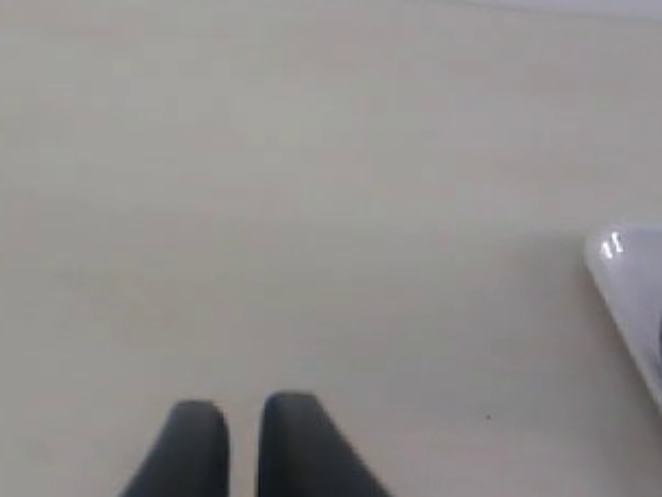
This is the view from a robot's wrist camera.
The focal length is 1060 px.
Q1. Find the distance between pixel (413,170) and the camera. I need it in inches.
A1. About 20.0in from the camera.

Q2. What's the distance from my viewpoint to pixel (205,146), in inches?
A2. Maybe 19.5in.

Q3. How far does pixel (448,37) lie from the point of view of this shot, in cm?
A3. Around 64.0cm.

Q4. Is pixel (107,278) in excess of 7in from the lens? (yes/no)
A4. Yes.

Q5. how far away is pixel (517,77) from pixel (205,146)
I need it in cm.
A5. Looks like 20.5cm.

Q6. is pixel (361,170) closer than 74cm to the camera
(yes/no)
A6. Yes.

